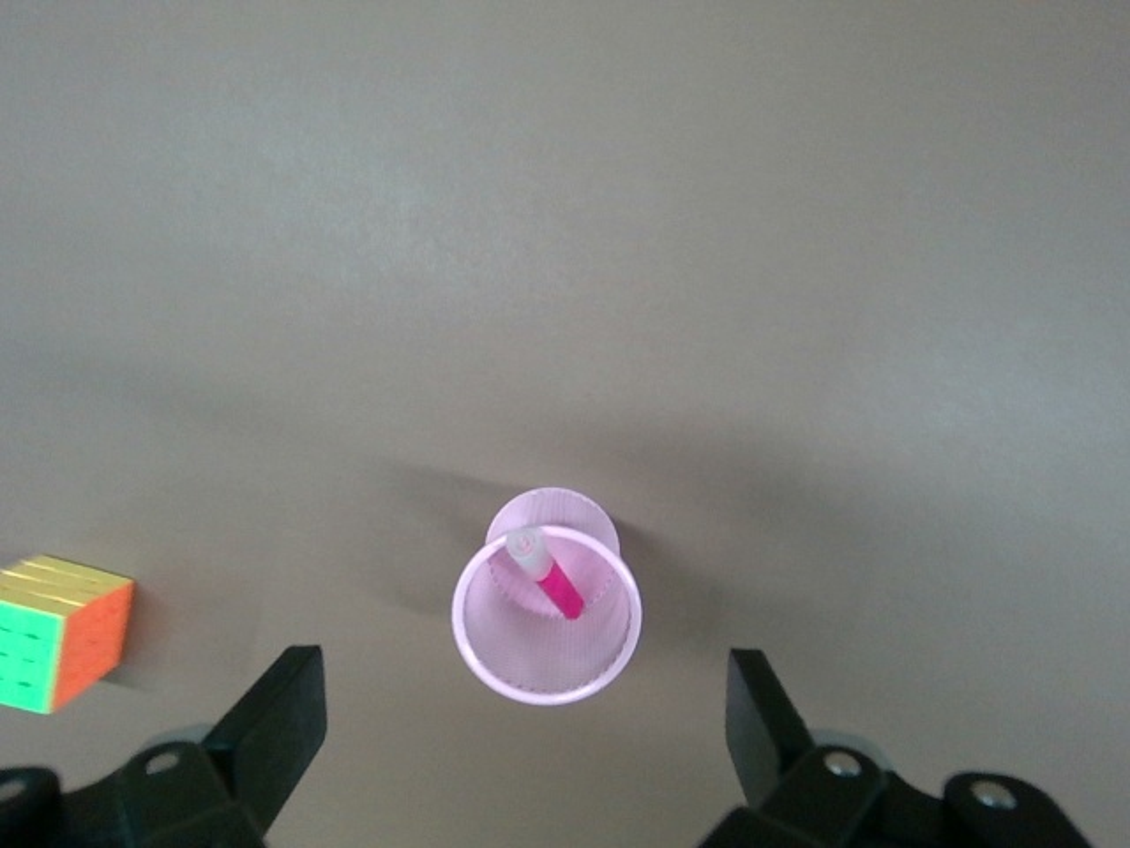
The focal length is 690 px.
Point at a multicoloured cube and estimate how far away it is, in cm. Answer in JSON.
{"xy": [64, 610], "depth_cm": 37.8}
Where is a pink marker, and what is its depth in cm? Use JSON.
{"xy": [523, 543], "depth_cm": 32.2}
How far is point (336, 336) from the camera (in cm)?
40.5
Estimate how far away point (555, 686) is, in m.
0.356
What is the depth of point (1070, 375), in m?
0.403
